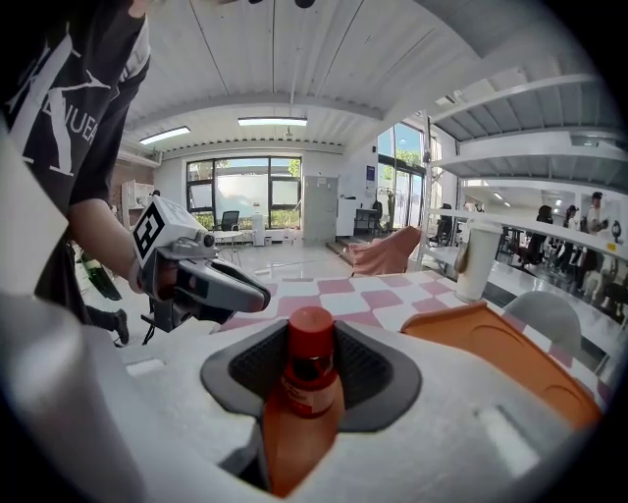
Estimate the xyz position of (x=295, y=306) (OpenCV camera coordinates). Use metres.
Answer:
(-0.029, 0.112, 0.274)

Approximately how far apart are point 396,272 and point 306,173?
359.5 cm

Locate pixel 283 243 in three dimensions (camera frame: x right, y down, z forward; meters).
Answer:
(-0.800, -0.136, 4.195)

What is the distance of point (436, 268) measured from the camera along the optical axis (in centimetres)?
143.6

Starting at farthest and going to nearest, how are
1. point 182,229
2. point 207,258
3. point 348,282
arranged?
point 348,282 > point 207,258 > point 182,229

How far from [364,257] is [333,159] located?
3.54m

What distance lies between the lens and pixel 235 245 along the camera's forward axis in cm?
386.0

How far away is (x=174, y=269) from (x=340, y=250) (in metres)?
3.23

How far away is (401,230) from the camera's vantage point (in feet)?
3.93

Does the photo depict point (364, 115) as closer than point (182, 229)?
No

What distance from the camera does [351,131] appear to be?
290.3 centimetres

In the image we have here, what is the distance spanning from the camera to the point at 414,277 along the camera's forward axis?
0.39 meters

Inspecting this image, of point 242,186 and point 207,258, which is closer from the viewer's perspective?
point 207,258

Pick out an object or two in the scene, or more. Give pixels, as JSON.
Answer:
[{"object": "small bottle", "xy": [310, 388]}]

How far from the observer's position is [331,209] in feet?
12.55

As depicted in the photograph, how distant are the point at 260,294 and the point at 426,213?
1474mm

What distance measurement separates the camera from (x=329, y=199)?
12.305 feet

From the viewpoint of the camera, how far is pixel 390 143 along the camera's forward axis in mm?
4162
